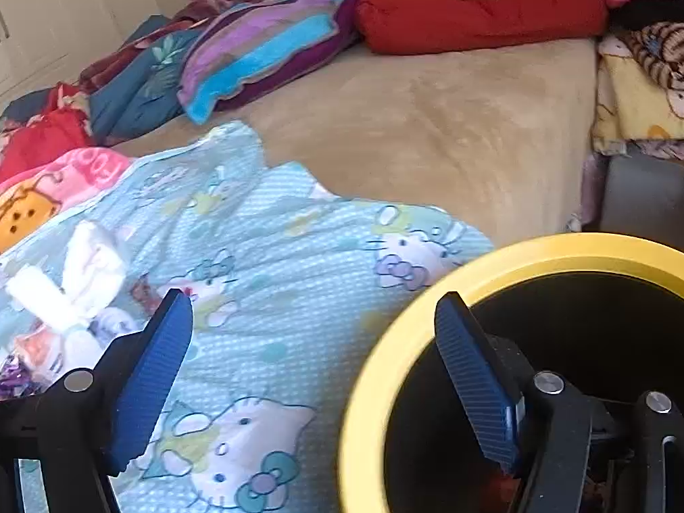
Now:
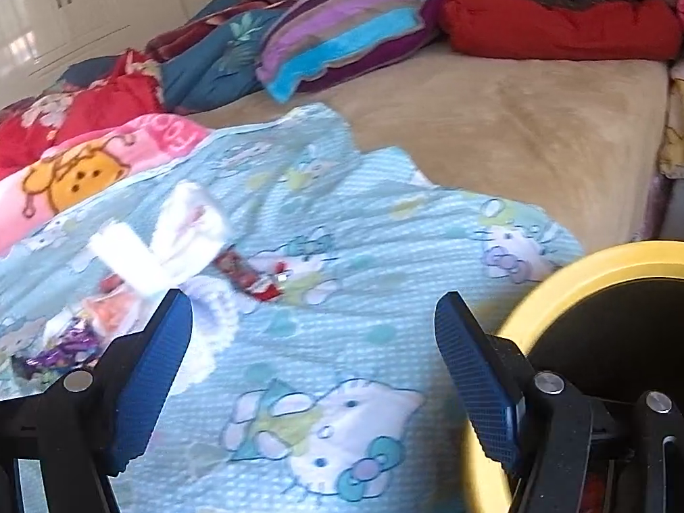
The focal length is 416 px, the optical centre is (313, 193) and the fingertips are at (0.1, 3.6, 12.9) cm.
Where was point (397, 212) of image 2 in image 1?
[293, 228]
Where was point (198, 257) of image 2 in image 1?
[102, 291]
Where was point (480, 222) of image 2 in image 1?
[373, 231]
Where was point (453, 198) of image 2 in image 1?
[346, 209]
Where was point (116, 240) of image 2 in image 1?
[28, 283]
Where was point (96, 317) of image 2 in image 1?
[26, 354]
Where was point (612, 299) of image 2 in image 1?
[516, 298]
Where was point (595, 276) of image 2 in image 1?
[494, 275]
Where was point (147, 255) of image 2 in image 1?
[58, 294]
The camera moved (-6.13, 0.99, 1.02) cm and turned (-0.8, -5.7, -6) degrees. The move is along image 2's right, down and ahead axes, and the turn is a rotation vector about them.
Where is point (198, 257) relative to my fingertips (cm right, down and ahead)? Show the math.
Same point in image 1: (102, 291)
Lens distortion: too large to triangulate
Depth by eye ~ 31.8 cm
Right of the camera ~ -9.2 cm
Down from the camera ~ 5.0 cm
From the fingertips = (right, down, depth) - fingertips = (-9.2, 5.0, 31.8) - (0.1, 3.6, 12.9) = (-9.3, 1.4, 18.9) cm
If I closed now, would that point be between the fingertips? no
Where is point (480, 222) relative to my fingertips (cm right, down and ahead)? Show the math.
Same point in image 1: (373, 231)
Lens distortion: too large to triangulate
Depth by eye ~ 33.9 cm
Right of the camera ~ 14.4 cm
Down from the camera ~ 2.5 cm
From the fingertips = (right, down, depth) - fingertips = (14.4, 2.5, 33.9) - (0.1, 3.6, 12.9) = (14.3, -1.1, 21.0) cm
If I closed now, would that point be between the fingertips? no
